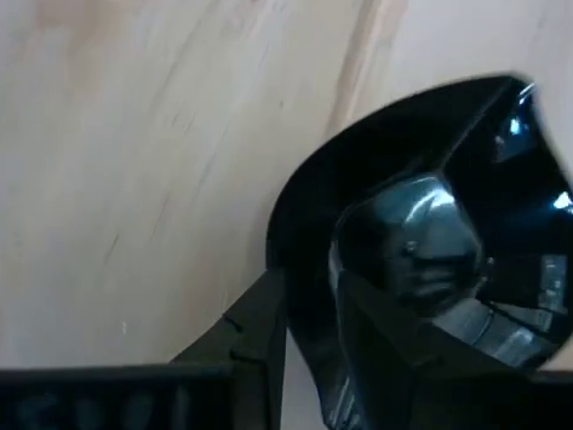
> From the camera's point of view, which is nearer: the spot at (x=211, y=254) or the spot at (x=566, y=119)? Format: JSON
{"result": "spot at (x=211, y=254)"}
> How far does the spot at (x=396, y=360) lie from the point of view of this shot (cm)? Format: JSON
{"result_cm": 6.6}
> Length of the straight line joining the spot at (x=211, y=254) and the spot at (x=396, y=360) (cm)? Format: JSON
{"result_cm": 7.3}
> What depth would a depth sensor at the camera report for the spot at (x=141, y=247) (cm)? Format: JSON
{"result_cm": 12.1}
